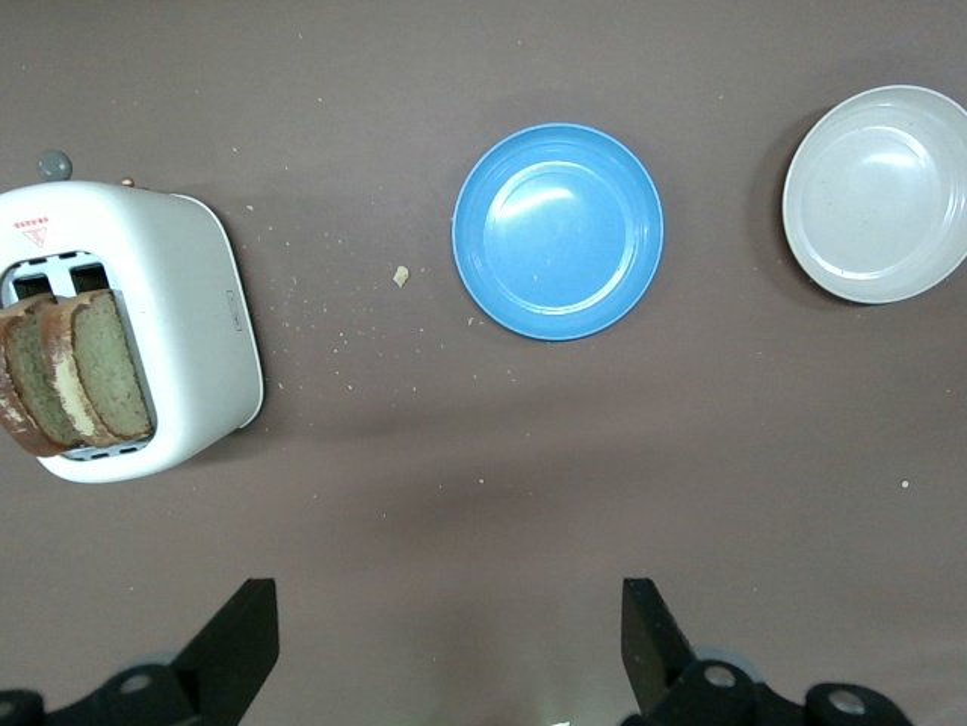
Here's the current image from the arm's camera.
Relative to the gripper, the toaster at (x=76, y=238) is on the left.
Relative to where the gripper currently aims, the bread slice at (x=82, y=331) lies 10.1 inches left and 2.6 inches up.
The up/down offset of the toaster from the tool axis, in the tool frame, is 5.2 inches up.
